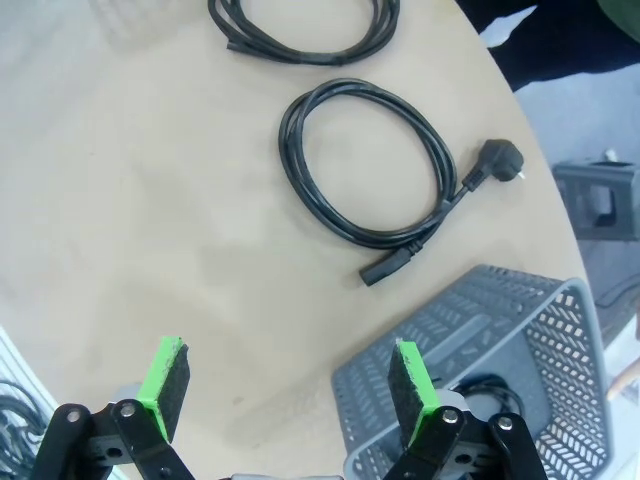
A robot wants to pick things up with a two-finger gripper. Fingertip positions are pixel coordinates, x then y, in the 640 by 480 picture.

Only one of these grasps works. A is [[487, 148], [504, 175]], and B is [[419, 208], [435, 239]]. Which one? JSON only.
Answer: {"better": "B", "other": "finger_hits_object"}

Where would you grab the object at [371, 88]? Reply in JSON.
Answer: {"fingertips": [[416, 179], [456, 237]]}

